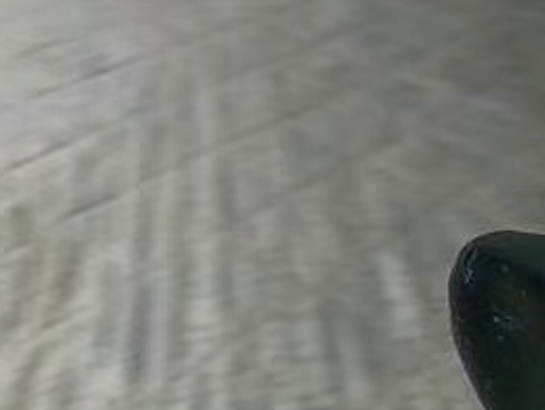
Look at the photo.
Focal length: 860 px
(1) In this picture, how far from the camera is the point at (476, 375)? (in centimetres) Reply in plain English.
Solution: It's 10.6 centimetres away.
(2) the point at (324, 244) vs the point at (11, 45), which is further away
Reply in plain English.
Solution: The point at (11, 45) sits farther back.
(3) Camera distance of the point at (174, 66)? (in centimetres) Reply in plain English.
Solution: Close to 93.5 centimetres.
